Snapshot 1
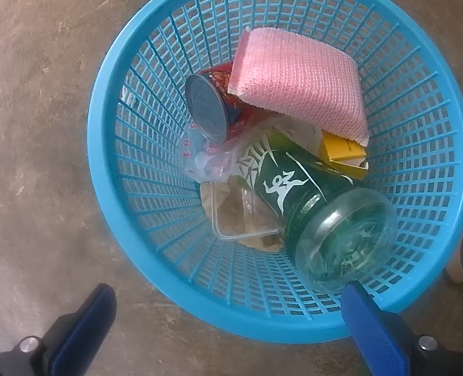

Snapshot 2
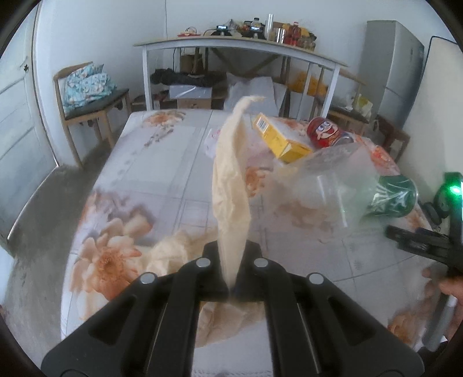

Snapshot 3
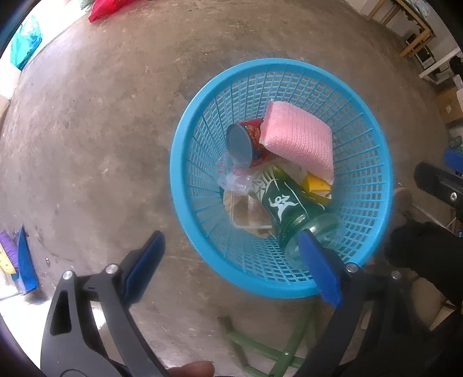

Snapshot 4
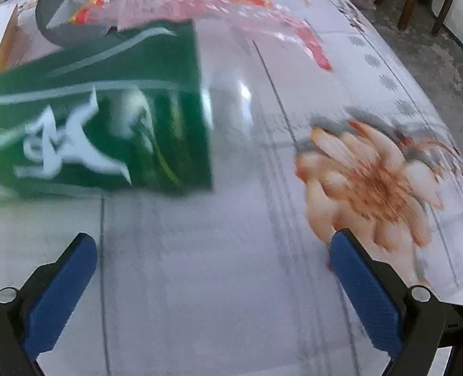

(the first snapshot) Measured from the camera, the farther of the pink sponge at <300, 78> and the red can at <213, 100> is the red can.
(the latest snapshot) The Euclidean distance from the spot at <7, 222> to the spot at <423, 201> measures 21.5 cm.
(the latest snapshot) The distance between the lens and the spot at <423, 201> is 12.6 cm.
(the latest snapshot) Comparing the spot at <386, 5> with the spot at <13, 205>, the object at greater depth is the spot at <386, 5>.
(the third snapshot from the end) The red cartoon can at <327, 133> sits 29.3 cm from the camera.
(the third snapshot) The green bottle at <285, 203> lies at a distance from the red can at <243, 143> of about 8.7 cm.
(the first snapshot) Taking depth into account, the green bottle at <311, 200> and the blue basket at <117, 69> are 13.0 cm apart.
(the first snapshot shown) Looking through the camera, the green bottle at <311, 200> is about 14.9 cm away.
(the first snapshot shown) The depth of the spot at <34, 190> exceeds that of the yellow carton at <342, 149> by 13.5 cm.
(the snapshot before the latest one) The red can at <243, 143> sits 21.3 cm from the camera.
